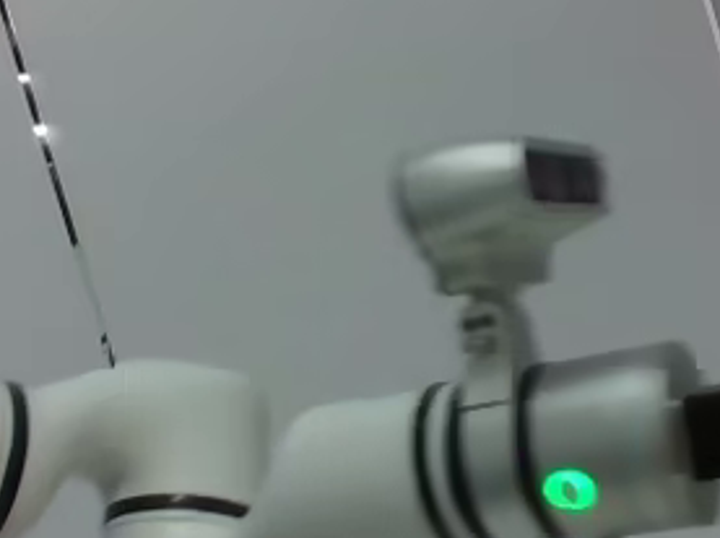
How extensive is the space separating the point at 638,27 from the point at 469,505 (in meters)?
0.521

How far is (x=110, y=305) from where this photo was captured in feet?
2.886

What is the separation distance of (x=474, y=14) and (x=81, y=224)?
26.1 centimetres

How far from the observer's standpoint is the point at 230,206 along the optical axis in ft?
2.940

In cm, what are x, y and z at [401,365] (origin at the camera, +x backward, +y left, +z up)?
(-90.4, -2.4, -5.6)

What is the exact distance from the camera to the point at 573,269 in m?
0.929

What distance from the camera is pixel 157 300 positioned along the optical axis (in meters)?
0.884

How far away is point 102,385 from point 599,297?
43.4 cm

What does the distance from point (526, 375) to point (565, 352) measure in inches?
16.75

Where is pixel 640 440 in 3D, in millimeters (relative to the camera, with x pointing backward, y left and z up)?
(-472, -85, -52)

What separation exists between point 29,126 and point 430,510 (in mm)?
453

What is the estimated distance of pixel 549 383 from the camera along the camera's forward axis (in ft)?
1.624

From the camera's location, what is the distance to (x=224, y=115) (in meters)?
0.901

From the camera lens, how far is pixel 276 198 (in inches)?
35.48

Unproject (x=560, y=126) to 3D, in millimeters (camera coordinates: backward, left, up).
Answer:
(-937, -119, 85)

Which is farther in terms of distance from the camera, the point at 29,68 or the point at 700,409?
the point at 29,68

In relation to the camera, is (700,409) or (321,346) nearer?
(700,409)

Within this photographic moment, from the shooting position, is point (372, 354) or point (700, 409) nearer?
point (700, 409)

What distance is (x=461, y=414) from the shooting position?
0.505 metres

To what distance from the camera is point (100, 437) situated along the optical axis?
1.828 ft

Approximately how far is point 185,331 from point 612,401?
44.1 cm
